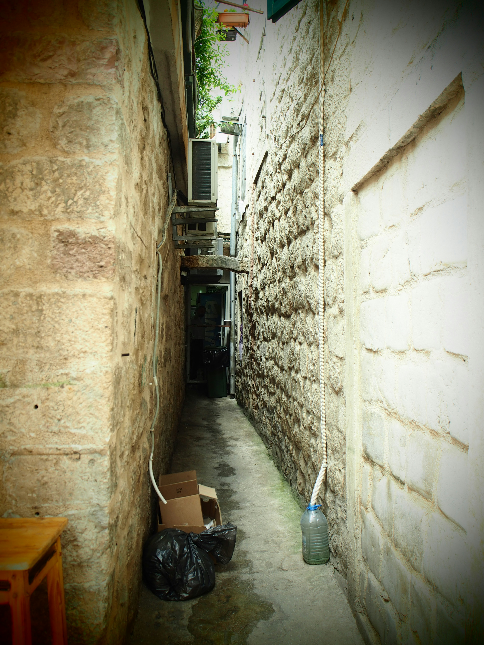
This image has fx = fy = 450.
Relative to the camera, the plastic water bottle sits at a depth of 2.5 m.
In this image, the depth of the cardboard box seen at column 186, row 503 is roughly 2.6 m.
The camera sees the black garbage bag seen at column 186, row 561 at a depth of 2.3 m.
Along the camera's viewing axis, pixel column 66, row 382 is 1.7 m out.
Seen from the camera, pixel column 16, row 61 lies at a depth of 1.7 m.
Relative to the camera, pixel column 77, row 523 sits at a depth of 1.6 m.
